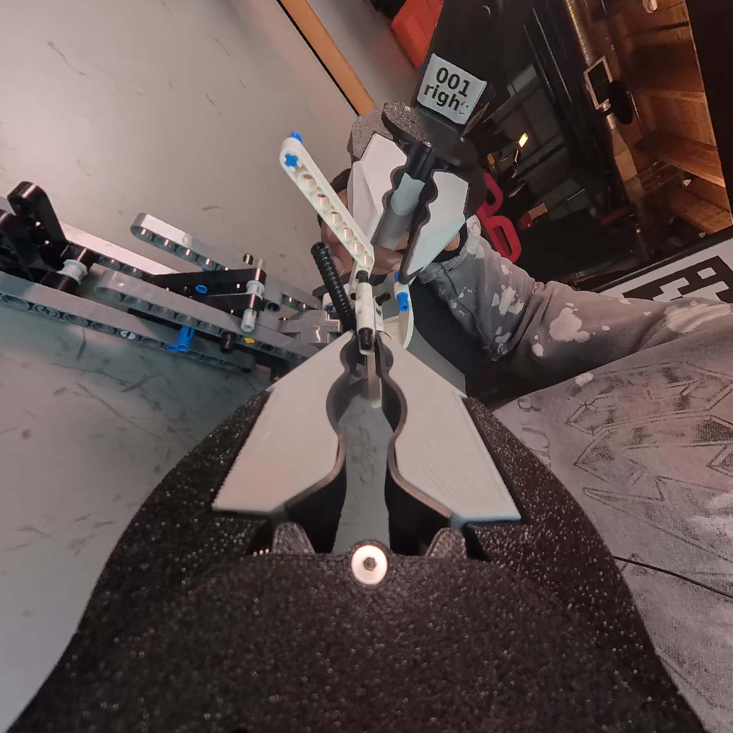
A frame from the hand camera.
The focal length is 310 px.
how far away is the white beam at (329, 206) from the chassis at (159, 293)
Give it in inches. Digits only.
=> 2.8
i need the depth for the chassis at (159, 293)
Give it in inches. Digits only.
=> 4.5
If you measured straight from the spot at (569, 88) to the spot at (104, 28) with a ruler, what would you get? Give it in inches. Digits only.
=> 235.2
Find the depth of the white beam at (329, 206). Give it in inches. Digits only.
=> 4.5
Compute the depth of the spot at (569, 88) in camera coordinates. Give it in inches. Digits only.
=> 161.5
